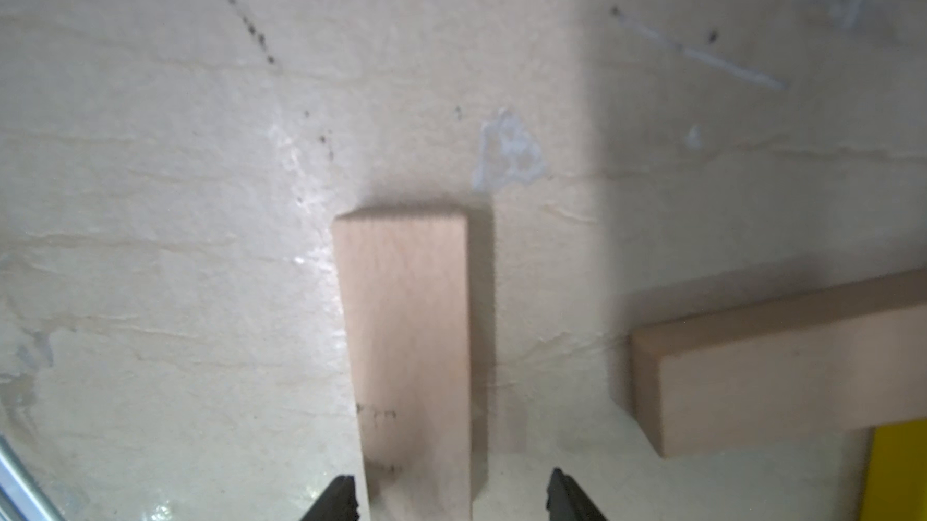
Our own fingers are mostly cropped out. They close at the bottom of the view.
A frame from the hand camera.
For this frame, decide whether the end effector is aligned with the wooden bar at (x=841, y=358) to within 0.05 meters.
no

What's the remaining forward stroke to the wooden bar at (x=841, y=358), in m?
about 0.006 meters

